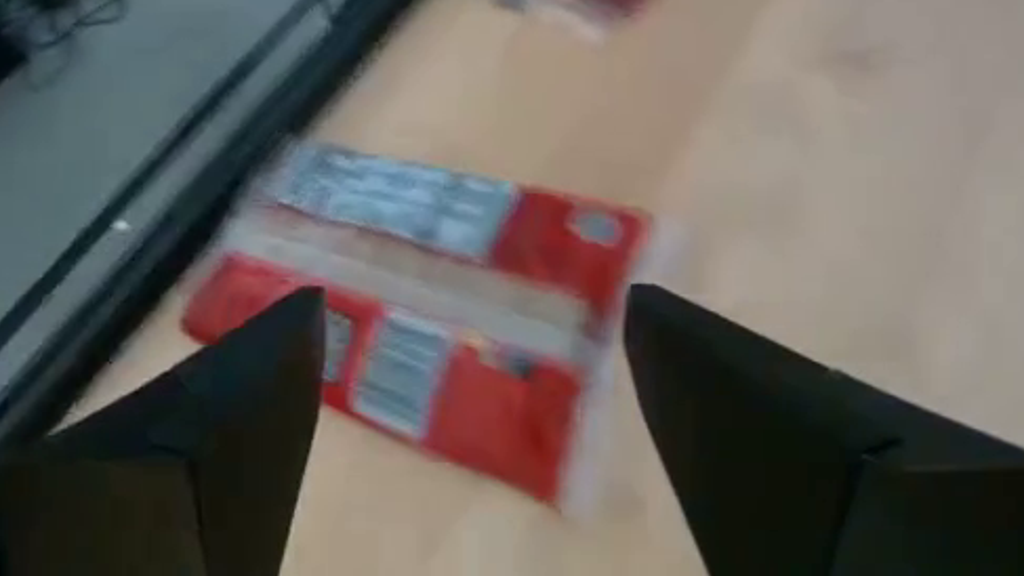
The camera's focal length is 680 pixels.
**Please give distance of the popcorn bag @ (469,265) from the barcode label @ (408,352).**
3.8cm

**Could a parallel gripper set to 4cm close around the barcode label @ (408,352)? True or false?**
True

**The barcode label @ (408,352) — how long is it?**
3.8cm

